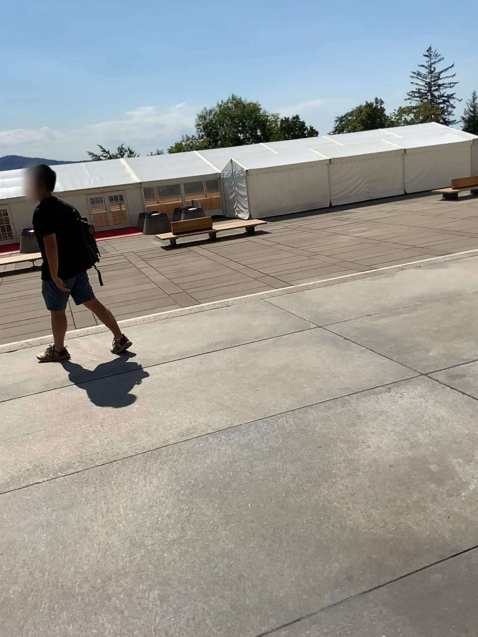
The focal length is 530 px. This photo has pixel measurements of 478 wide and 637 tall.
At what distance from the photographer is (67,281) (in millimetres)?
4488

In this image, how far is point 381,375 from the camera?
3.52 m

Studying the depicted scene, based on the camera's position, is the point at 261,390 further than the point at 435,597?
Yes

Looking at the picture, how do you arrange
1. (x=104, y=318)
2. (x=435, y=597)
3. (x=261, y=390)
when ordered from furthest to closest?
(x=104, y=318), (x=261, y=390), (x=435, y=597)

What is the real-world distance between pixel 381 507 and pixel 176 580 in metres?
0.88

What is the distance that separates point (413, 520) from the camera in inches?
83.0

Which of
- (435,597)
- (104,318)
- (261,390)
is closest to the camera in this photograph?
(435,597)

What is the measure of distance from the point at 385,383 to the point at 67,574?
2.18 meters

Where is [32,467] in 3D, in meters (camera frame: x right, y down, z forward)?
(-1.12, 0.86, 2.89)

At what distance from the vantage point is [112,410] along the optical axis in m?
3.56

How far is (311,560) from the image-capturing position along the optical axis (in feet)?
6.43

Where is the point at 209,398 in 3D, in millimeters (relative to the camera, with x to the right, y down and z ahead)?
(-193, 581, 3543)

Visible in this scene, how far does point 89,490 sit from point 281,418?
3.73 feet

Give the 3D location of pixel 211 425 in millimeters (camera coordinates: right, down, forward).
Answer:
(-156, 678, 3139)

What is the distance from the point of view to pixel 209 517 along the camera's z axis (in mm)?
2275

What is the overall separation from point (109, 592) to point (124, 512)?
1.54 ft

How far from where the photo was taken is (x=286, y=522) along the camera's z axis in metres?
2.18

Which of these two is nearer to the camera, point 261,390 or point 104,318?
point 261,390

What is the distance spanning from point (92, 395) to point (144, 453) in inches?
40.6

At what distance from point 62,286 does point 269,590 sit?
3291 millimetres

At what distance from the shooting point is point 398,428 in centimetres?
283

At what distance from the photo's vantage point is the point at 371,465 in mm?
2518
